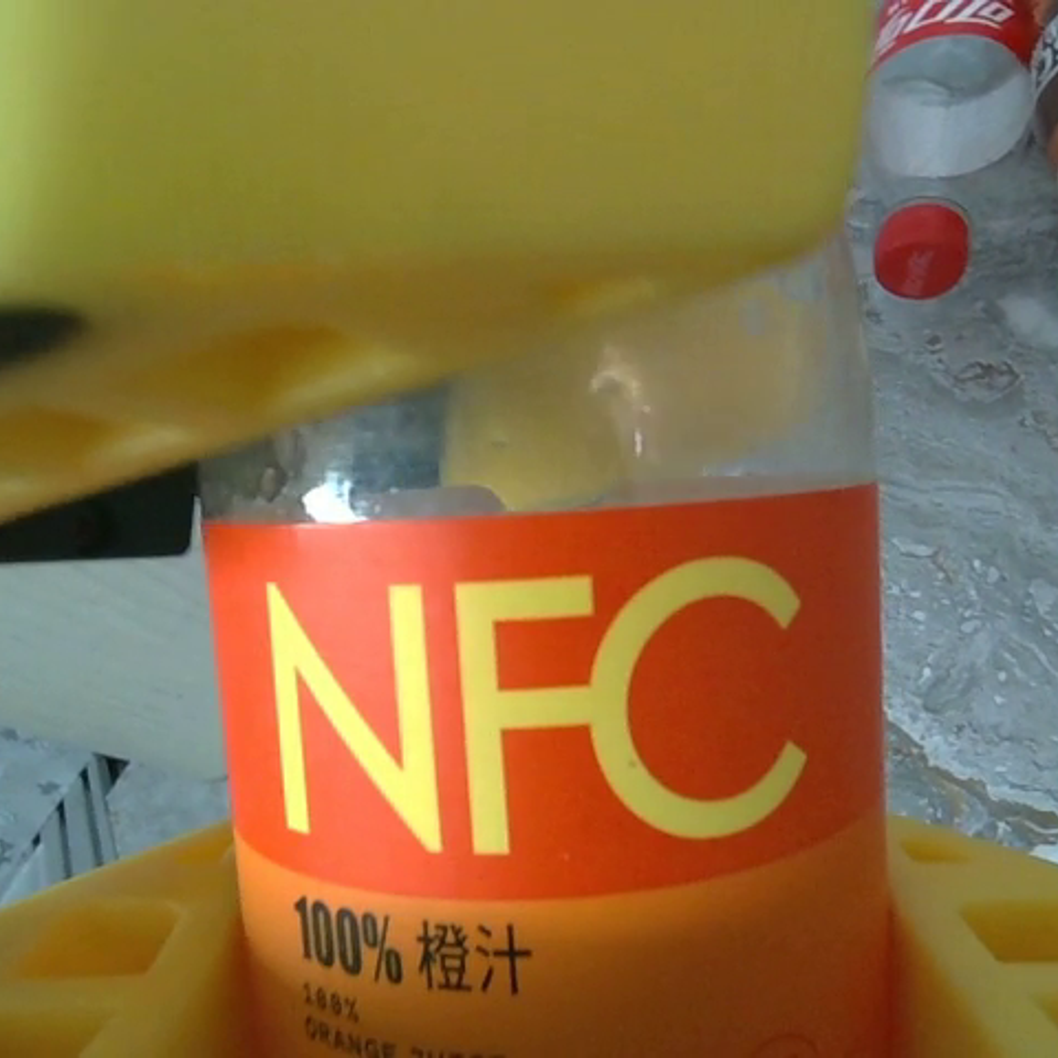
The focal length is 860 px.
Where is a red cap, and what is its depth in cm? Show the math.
Position in the image: (922, 243)
Endpoints: (922, 203), (922, 298)
Size in pixels = 298 - 203 = 95 px
Physical size ≈ 3.1 cm
Distance from the camera = focal length · physical size / size in pixels = 860 · 3.1 / 95 = 28.1 cm
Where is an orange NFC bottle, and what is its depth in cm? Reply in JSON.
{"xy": [549, 605], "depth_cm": 5.1}
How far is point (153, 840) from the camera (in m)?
0.52
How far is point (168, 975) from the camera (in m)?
0.06
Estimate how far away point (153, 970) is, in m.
0.06
